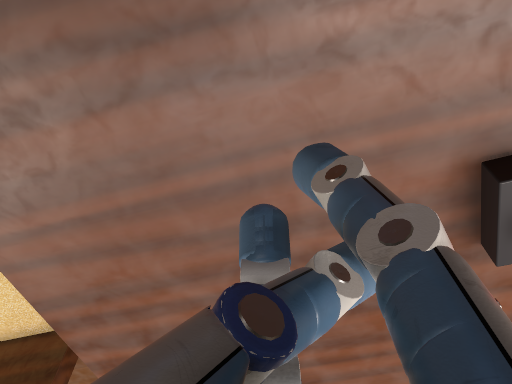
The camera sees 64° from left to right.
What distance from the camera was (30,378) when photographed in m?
0.848

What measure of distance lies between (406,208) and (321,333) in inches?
1.40

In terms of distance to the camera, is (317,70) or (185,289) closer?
(317,70)

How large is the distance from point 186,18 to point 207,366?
28.1 centimetres

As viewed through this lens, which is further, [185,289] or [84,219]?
[185,289]

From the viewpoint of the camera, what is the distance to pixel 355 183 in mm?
104

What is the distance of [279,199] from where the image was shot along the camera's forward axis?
387 millimetres

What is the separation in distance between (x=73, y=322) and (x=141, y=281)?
4.66 inches

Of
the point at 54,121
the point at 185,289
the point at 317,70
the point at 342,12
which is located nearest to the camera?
the point at 342,12

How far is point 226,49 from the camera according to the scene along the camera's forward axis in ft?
1.012

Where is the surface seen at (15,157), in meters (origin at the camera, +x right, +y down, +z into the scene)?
(-0.215, -0.031, 0.364)

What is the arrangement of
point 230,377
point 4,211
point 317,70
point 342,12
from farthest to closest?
point 4,211 → point 317,70 → point 342,12 → point 230,377

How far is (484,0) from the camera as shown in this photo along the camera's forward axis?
288mm

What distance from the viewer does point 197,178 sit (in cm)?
37.4

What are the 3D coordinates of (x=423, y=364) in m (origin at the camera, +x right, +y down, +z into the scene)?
(0.025, 0.026, 0.061)

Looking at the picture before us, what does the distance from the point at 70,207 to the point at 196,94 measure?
175mm

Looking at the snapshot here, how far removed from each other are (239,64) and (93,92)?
0.396ft

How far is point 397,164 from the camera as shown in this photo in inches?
14.32

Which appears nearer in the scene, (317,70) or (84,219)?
(317,70)

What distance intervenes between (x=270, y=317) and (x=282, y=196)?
0.305 m

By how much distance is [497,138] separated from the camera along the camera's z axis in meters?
0.348

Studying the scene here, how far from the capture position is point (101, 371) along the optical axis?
55.1cm

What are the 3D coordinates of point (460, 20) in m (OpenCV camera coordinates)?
(0.148, -0.124, 0.295)
